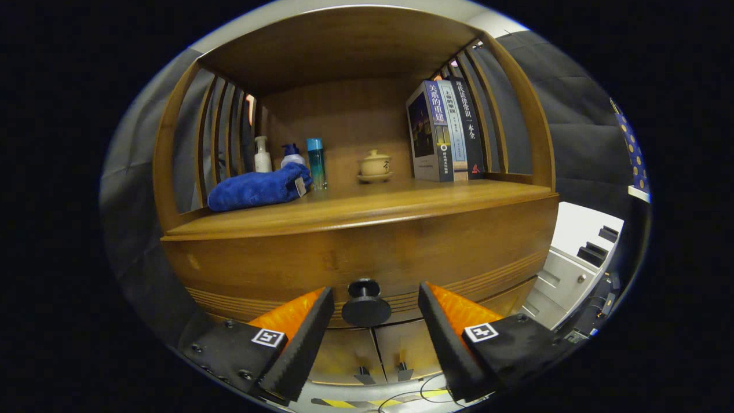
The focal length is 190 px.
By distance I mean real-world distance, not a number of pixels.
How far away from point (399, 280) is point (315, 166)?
1.379 feet

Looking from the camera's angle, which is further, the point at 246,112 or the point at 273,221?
the point at 246,112

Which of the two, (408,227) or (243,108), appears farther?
(243,108)

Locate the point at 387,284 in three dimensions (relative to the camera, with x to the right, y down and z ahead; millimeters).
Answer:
(21, 94, 183)

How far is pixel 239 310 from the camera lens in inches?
7.10

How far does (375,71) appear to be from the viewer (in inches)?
17.53

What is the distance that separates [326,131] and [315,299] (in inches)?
21.14

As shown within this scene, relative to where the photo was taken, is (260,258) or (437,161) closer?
(260,258)

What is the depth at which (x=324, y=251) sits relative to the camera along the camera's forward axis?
17.3cm

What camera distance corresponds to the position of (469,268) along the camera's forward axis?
0.628 ft

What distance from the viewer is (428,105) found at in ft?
1.109

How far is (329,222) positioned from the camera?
17.3 cm

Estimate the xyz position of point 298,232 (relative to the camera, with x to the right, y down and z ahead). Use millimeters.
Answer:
(-64, 27, 169)

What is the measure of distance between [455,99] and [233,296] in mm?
574

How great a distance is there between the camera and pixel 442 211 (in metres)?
0.179

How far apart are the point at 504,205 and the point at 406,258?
0.138 metres

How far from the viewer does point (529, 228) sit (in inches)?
7.62

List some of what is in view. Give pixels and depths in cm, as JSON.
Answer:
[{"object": "drawer", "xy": [368, 252], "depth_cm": 17.6}, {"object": "cup", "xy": [375, 165], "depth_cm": 46.3}, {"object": "countertop", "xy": [403, 203], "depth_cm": 19.6}, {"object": "towel", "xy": [258, 187], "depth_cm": 28.6}]
